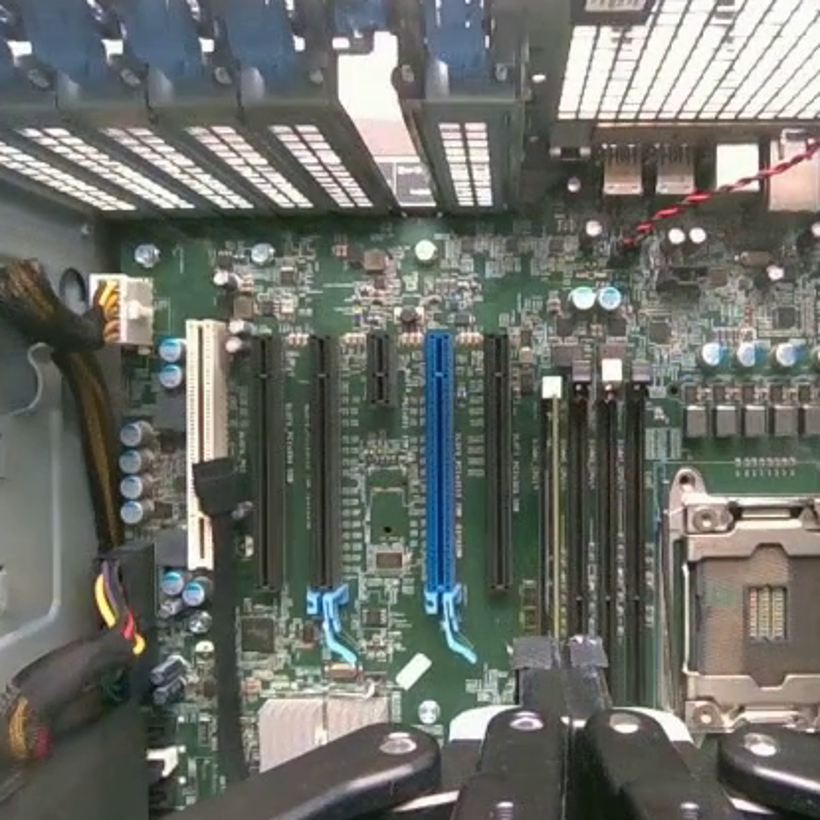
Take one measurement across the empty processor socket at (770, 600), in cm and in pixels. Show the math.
Actual size: about 7.6 cm
Edges: (769, 498), (772, 710)
Apparent size = sqrt((772 - 769)^2 + (710 - 498)^2) = 212 px
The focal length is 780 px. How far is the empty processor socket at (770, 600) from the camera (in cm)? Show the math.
Depth = focal length * actual size / apparent size = 780 * 7.6 / 212 = 28.0 cm
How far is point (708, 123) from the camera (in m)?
0.24
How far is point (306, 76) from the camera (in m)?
0.17
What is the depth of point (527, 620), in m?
0.28
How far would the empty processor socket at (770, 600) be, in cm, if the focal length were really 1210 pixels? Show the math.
Depth = focal length * actual size / apparent size = 1210 * 7.6 / 212 = 43.4 cm
